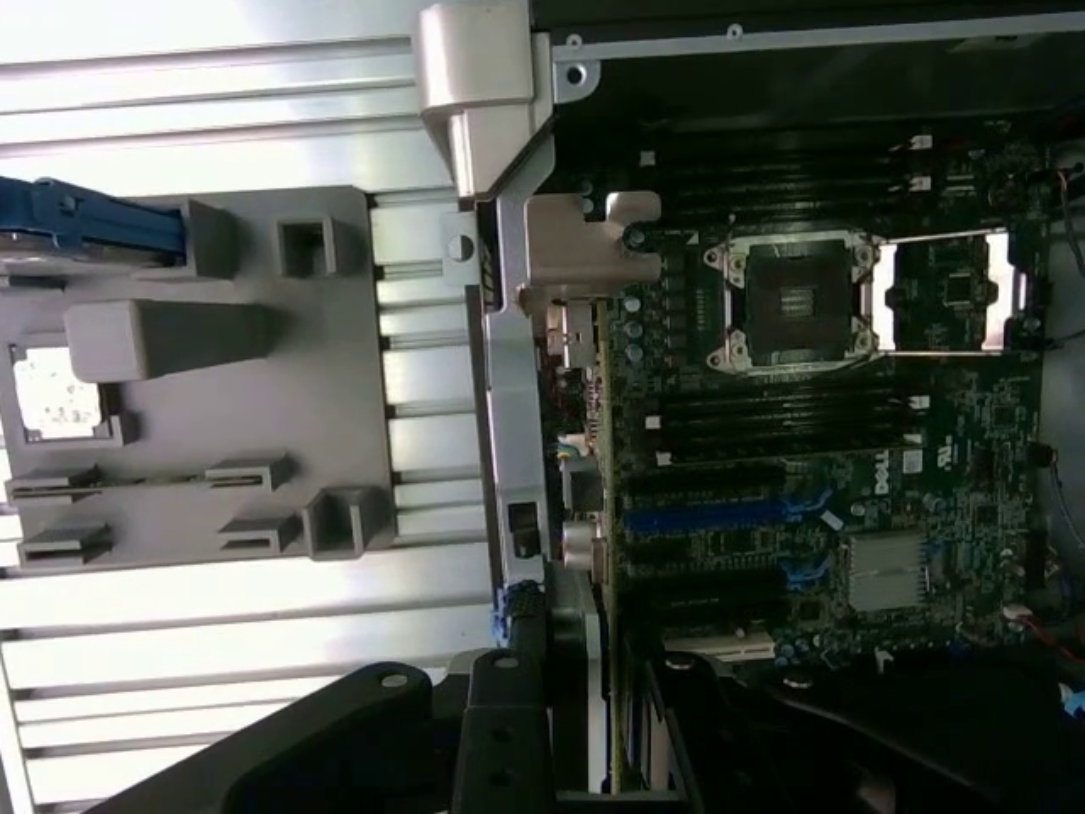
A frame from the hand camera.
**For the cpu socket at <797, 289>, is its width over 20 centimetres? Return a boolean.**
false

